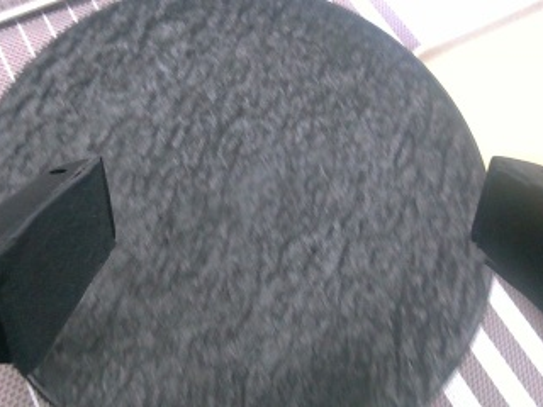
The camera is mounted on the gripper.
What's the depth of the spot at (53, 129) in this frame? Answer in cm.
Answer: Looks like 14.6 cm.
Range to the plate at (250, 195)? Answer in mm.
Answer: The camera is 159 mm from the plate at (250, 195).
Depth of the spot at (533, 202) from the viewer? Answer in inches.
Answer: It's roughly 2.9 in from the lens.
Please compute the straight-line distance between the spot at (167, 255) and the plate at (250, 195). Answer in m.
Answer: Roughly 0.042 m.
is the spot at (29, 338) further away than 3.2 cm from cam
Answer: yes
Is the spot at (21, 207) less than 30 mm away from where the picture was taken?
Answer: no
